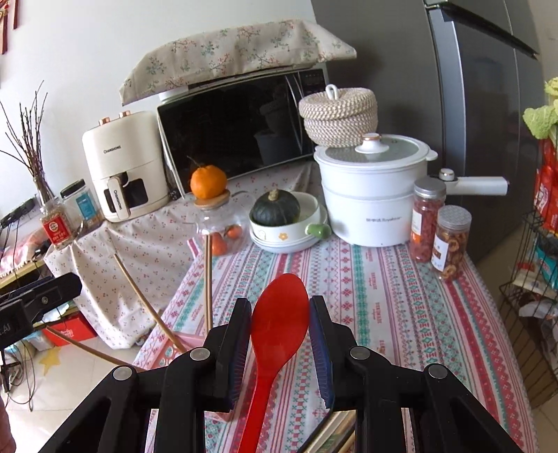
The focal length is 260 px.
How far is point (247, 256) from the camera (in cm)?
56.6
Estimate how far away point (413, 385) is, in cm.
6.3
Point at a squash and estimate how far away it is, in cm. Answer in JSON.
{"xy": [278, 208], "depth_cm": 52.0}
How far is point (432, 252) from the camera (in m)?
0.388
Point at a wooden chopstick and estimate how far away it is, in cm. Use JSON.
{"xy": [161, 324], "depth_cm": 27.7}
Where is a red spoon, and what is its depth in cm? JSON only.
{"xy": [281, 312], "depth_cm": 11.2}
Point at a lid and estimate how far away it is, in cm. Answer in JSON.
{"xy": [429, 187], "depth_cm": 36.6}
